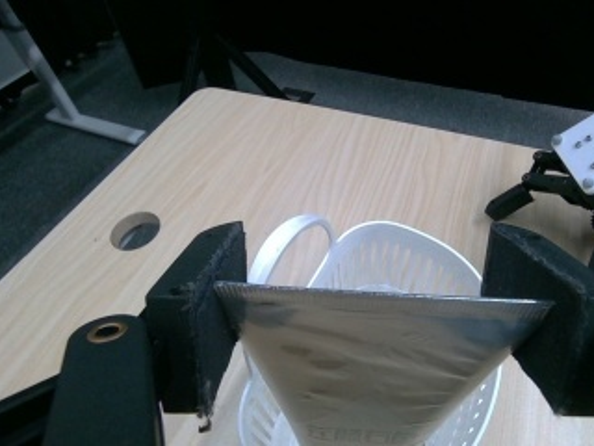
How far is the flat silver foil pouch seen at 374,357 located from the spot at pixel 279,233?
(A) 39.1 cm
(B) 6.9 cm
(C) 22.0 cm
(D) 12.3 cm
Answer: D
For this photo, is the spot at pixel 568,409 or the spot at pixel 348,82 closer to the camera?
(A) the spot at pixel 568,409
(B) the spot at pixel 348,82
Answer: A
Next, the distance between the spot at pixel 218,162 and the spot at pixel 348,82.
(A) 72.2 cm
(B) 210.0 cm
(C) 42.3 cm
(D) 123.1 cm
Answer: D
